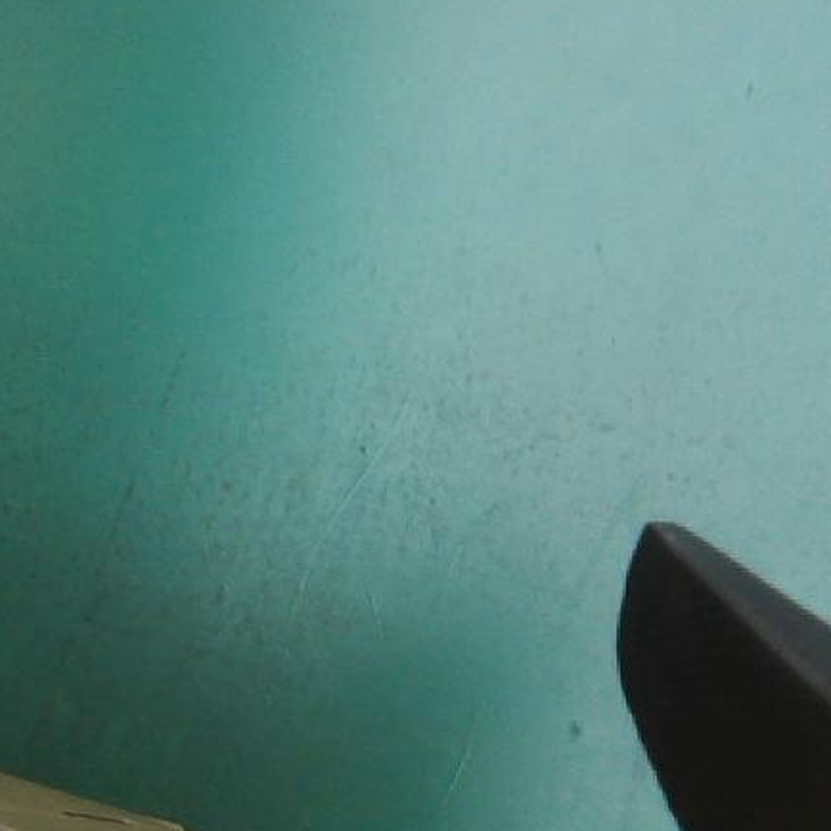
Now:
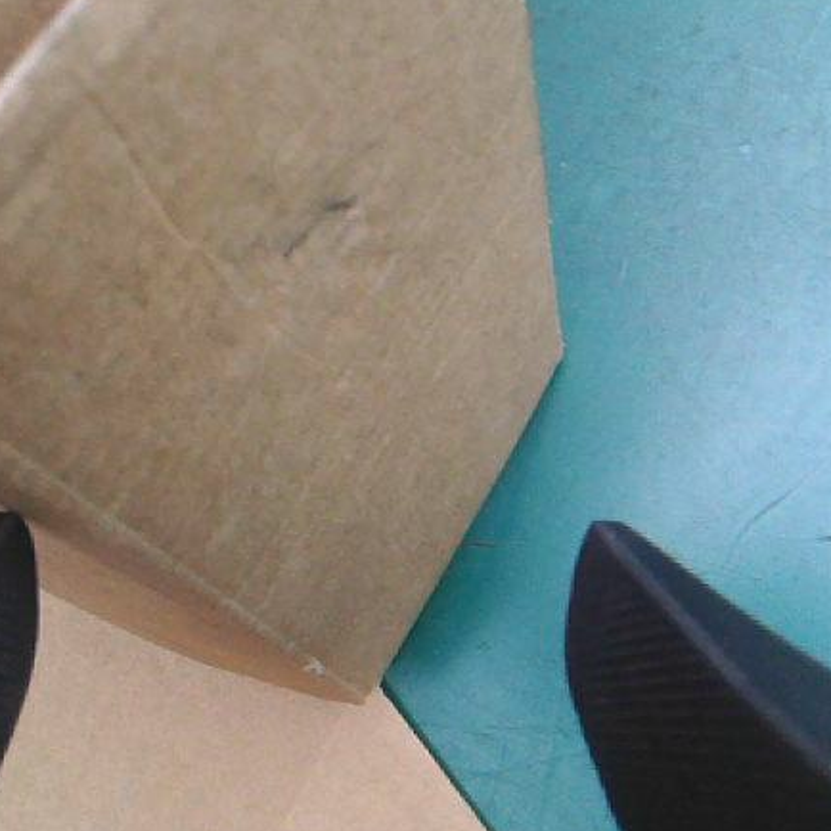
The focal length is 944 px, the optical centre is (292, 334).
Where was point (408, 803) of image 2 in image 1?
out of view
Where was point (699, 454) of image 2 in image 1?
out of view
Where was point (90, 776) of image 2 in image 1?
out of view
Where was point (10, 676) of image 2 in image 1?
on the gripper
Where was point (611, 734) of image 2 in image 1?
on the gripper
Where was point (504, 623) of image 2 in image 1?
out of view
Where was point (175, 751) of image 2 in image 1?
out of view
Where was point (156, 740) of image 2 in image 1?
out of view
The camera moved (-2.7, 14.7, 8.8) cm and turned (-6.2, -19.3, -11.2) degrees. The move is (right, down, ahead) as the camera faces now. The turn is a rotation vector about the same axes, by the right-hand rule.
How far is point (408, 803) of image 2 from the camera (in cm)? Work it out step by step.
Same point in image 1: out of view, so can't triangulate
Depth by eye ≈ 23.8 cm
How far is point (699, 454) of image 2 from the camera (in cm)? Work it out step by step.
Same point in image 1: out of view, so can't triangulate
Depth by eye ≈ 22.9 cm
